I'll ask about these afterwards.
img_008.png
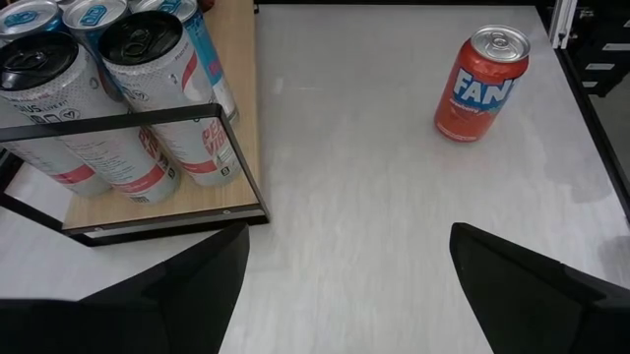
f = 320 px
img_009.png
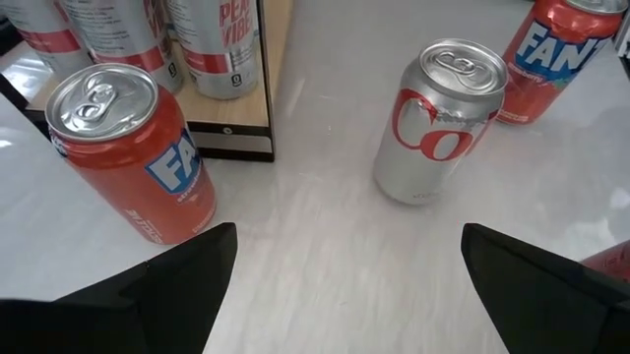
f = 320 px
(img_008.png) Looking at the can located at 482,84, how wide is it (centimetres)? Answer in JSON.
{"value_cm": 6.4}
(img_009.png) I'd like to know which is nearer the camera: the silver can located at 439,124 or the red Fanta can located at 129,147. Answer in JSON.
{"value": "red Fanta can"}
